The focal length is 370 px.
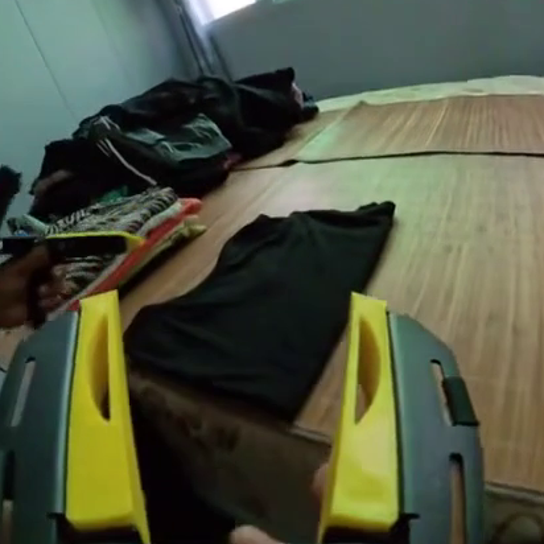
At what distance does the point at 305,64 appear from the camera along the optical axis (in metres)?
2.301

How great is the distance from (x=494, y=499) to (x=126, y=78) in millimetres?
2880

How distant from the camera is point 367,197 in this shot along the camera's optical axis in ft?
2.423

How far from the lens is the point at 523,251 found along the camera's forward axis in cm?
46.2

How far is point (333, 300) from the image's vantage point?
0.484 metres

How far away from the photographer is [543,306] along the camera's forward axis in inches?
14.58

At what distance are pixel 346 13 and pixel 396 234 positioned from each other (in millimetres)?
2114

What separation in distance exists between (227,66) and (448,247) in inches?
104.23

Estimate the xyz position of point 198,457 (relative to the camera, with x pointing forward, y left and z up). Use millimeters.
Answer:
(417, 90, -231)

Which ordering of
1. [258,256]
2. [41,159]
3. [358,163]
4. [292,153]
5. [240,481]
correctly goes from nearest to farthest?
[240,481]
[258,256]
[358,163]
[292,153]
[41,159]

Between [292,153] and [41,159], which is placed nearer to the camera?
[292,153]

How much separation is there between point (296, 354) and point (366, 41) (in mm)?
2288

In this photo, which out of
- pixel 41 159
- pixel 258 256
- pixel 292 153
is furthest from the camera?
pixel 41 159

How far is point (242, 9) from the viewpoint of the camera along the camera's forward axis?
2.305m

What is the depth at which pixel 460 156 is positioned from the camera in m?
0.779

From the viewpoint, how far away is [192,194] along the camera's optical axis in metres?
1.059

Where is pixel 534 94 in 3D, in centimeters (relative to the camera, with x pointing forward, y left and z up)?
(106.9, -94.4, 65.0)

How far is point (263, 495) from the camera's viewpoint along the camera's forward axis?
361mm

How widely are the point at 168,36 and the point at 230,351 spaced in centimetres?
297.1

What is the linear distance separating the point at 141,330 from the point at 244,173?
27.95 inches

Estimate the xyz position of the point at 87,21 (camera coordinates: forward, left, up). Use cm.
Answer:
(201.9, 120.0, 174.6)

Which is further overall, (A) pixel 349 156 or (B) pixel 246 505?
(A) pixel 349 156

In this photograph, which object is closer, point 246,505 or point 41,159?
point 246,505
